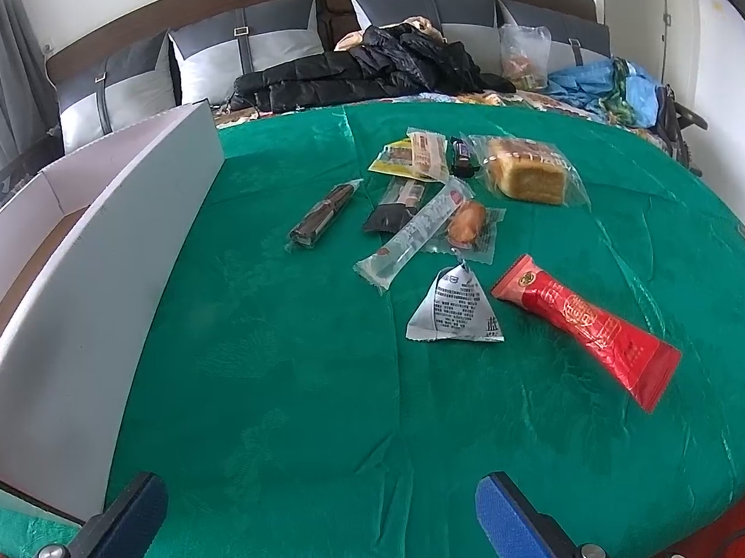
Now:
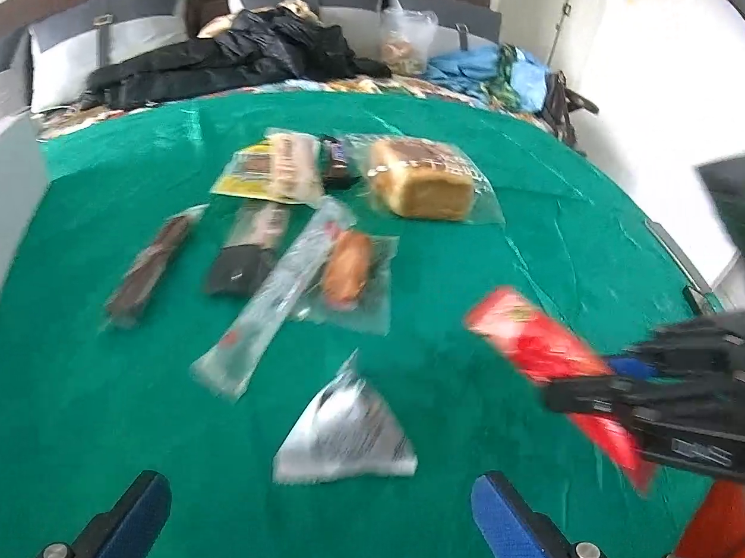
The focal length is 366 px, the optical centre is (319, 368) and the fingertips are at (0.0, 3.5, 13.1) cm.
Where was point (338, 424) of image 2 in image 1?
[448, 294]
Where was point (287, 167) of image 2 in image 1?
[423, 154]
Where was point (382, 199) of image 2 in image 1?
[495, 183]
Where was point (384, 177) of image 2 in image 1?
[494, 165]
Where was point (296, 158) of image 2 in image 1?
[430, 149]
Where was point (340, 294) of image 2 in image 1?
[460, 237]
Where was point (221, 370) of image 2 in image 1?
[375, 270]
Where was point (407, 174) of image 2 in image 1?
[512, 163]
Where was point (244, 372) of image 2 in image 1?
[390, 274]
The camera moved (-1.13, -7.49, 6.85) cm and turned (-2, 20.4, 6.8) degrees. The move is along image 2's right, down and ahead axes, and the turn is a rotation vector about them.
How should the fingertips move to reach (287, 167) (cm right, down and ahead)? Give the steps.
Match in image 1: (423, 154)
Lens distortion: too large to triangulate
Depth by eye ≈ 23.2 cm
Right of the camera ≈ -2.3 cm
Down from the camera ≈ -14.4 cm
From the fingertips = (right, down, depth) - fingertips = (-2.3, -14.4, 23.2) - (0.0, 3.5, 13.1) = (-2.3, -17.9, 10.1) cm
Between the fingers? no
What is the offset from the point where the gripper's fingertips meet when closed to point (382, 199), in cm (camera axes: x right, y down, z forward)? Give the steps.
Match in image 1: (495, 183)
Lens distortion: too large to triangulate
Depth by eye ≈ 26.9 cm
Right of the camera ≈ 5.1 cm
Down from the camera ≈ -13.6 cm
From the fingertips = (right, down, depth) - fingertips = (5.1, -13.6, 26.9) - (0.0, 3.5, 13.1) = (5.1, -17.1, 13.8) cm
Between the fingers? no
